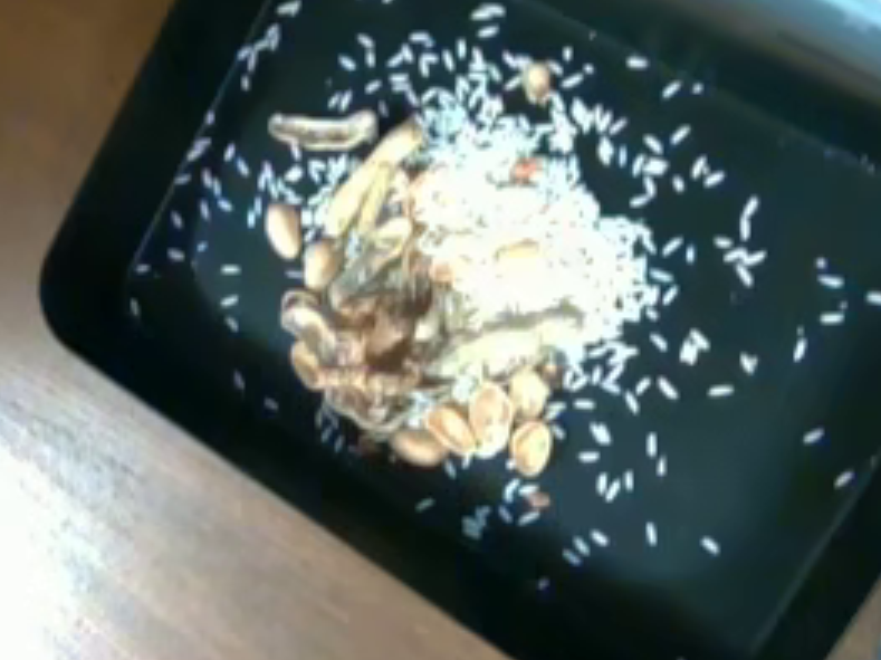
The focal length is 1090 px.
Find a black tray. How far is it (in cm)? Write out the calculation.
Pixel: (678, 628)
Edge pixels: (363, 551), (692, 25)
Span in the image = √((692 − 363)² + (551 − 25)²) = 620 px
Actual span ≈ 20.0 cm
Depth = focal length × actual span ÷ span in the image = 1090 × 20.0 ÷ 620 = 35.2 cm
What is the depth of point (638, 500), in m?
0.346
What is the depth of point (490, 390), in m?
0.358
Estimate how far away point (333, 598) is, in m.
0.384
